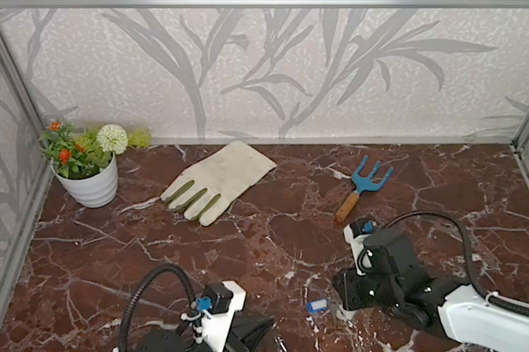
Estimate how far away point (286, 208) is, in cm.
111.7
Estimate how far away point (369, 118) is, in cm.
124.4
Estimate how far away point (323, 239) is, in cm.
105.9
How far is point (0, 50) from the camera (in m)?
1.040
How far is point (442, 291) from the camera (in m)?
0.655
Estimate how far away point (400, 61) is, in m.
1.120
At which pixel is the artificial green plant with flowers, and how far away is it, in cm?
(76, 154), 100.8 cm
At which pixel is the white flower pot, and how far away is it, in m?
(97, 189), 1.058 m
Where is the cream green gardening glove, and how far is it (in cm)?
(205, 192), 111.6 cm
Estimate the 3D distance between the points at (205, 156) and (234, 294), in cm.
63.0
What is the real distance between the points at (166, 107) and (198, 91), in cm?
9.5
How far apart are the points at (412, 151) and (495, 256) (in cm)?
32.6
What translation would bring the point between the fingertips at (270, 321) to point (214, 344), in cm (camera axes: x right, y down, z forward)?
-7.5, 1.0, -7.0
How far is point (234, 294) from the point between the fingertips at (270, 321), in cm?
12.3
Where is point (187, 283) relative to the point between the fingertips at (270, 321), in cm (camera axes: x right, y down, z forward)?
-10.4, -7.8, -11.2
